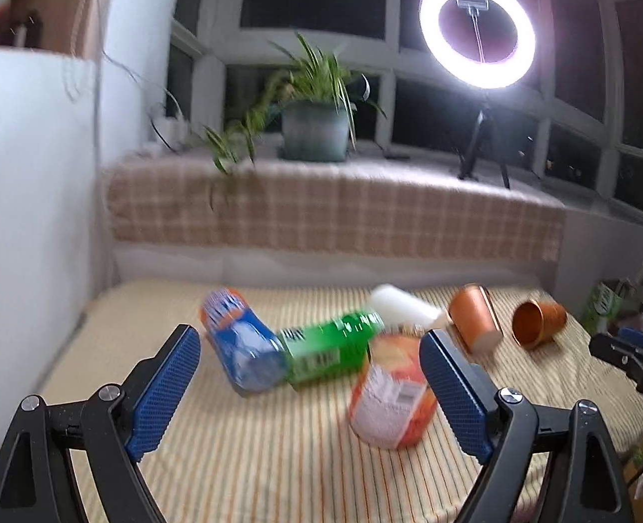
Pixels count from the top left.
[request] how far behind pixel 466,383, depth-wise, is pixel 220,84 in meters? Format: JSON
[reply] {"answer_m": 0.916}
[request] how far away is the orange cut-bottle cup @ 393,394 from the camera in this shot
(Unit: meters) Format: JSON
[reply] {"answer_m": 0.223}
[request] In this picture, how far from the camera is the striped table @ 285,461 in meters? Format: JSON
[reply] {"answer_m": 0.233}
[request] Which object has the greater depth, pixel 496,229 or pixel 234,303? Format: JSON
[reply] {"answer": "pixel 496,229"}
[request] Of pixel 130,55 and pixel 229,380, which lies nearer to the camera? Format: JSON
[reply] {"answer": "pixel 229,380"}
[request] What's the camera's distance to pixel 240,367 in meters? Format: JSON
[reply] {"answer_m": 0.281}
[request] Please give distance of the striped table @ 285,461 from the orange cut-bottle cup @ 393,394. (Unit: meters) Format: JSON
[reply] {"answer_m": 0.116}
